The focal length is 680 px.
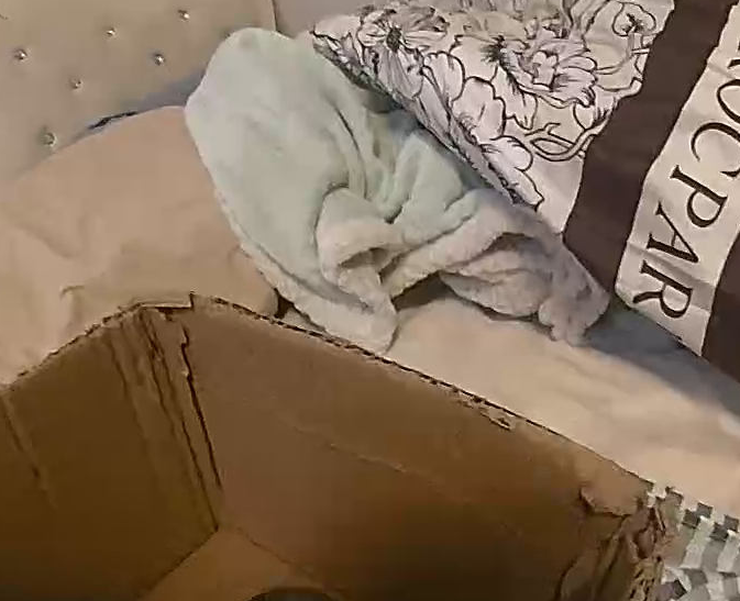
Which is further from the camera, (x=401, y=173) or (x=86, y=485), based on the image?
(x=401, y=173)

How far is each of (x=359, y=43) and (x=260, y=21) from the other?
1.008m

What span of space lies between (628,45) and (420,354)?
269 millimetres

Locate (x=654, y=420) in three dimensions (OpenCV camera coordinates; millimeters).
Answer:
(191, 71, 422)

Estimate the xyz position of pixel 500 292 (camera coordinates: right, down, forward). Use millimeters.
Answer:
(100, -8, 517)

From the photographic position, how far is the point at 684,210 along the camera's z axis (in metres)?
0.341

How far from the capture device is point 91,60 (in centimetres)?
109.9

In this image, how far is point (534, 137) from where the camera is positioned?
15.64 inches

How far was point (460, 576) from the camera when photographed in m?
0.239

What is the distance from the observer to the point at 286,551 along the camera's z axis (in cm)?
31.7

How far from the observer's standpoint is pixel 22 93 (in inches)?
39.59

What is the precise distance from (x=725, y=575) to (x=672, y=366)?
0.662 feet

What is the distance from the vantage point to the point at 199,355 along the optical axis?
0.925ft

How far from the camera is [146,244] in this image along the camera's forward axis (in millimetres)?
464

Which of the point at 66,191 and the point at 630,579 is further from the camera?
the point at 66,191

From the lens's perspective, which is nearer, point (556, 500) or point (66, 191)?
point (556, 500)

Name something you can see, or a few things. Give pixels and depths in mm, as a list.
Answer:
- box [101,498]: 272 mm
- pale green towel [345,190]: 500 mm

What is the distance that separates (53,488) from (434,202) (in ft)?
1.087
